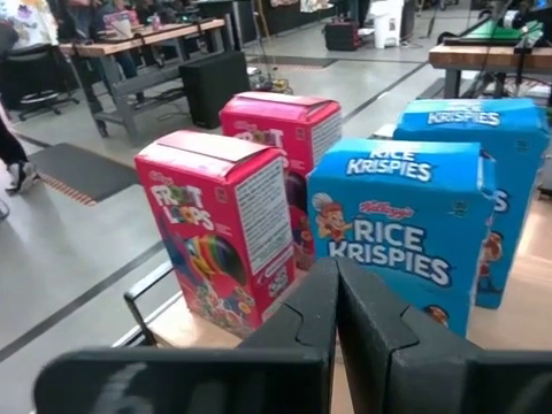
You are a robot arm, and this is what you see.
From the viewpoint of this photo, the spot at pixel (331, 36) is 486.3 centimeters away.
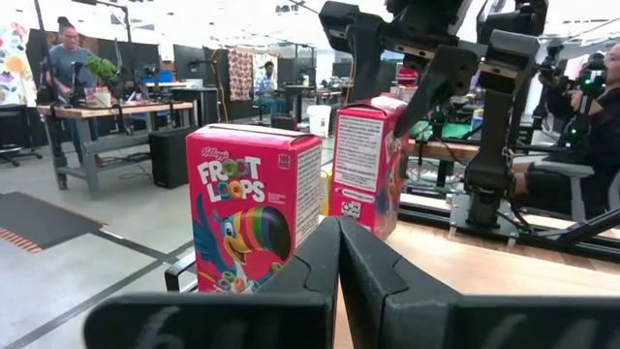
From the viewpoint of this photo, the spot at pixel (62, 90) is 293.8 centimeters away.
